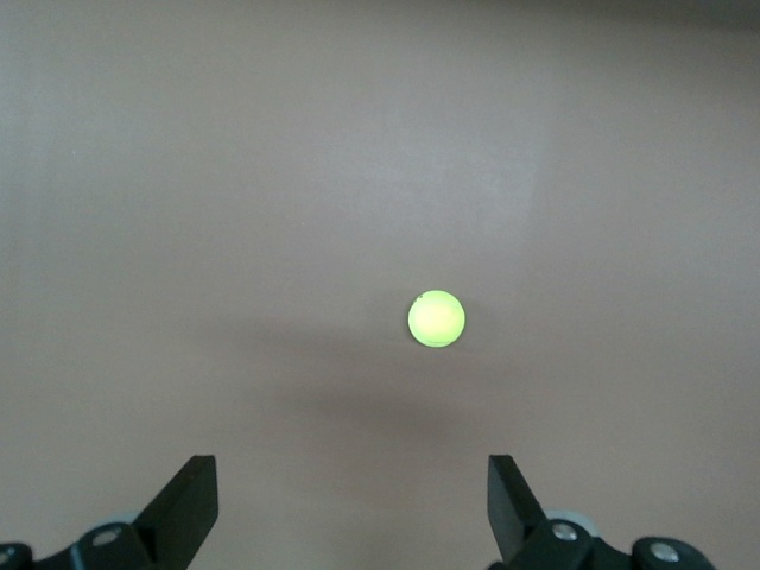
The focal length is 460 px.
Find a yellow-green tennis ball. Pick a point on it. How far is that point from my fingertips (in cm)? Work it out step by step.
Where the fingertips would meet: pixel (354, 464), depth: about 16.4 cm
Yellow-green tennis ball: pixel (436, 314), depth: about 52.4 cm
Forward = object depth - fingertip depth = 52.4 - 16.4 = 36.0 cm
Right of the fingertips: about 7.0 cm
Down from the fingertips: about -3.5 cm
Straight-line distance = sqrt(forward^2 + right^2 + down^2) = sqrt(36.0^2 + 7.0^2 + (-3.5)^2) = 36.8 cm
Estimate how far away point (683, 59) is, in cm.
52.1
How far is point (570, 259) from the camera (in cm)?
55.2
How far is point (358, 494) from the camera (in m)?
0.598
